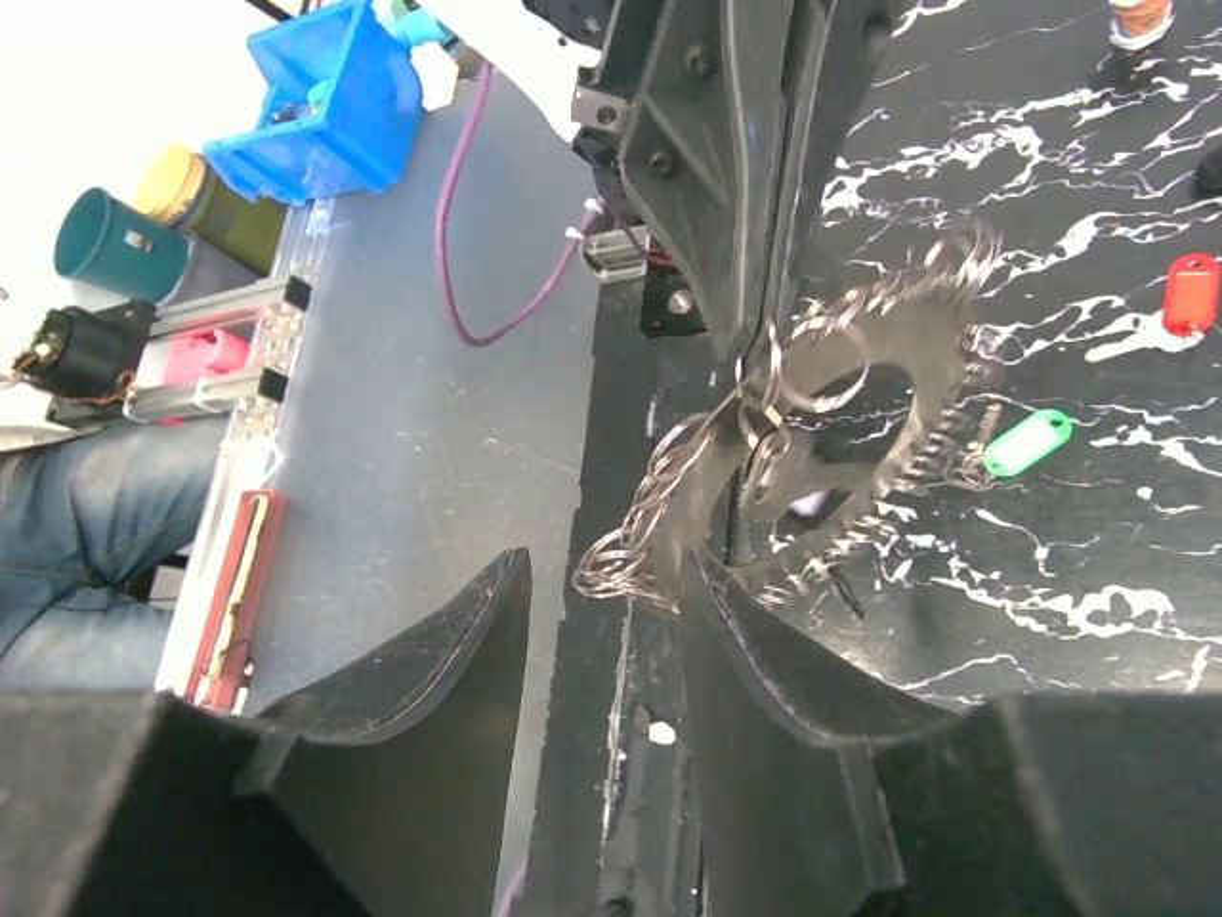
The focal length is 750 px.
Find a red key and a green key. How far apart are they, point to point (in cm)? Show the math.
Red key: pixel (1190, 300), depth ≈ 39.4 cm
Green key: pixel (1045, 430), depth ≈ 41.1 cm
Gap in the image plane ≈ 9.7 cm
Depth gap = 41.1 − 39.4 = 1.7 cm
Distance = √(gap in the image plane² + depth gap²) = √(9.7² + 1.7²) = 9.8 cm
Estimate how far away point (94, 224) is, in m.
1.987
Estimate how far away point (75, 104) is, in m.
2.015
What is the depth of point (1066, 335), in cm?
42.4
